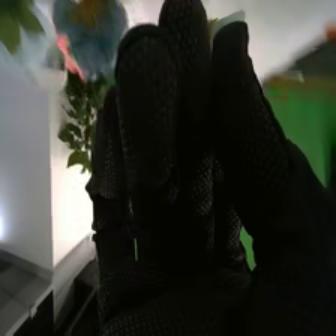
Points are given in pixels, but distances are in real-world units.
The direct distance between the spot at pixel (63, 98) and the spot at pixel (15, 251) works out to 1.69m.
The spot at pixel (24, 227) has a depth from the camera of 2.73m.
Seen from the camera, the spot at pixel (66, 321) lies at a depth of 3.08m.
Along the camera's viewing axis, the spot at pixel (6, 236) is 2.80m out.
From the viewpoint of this photo, the spot at pixel (15, 251) is 2.81m away.
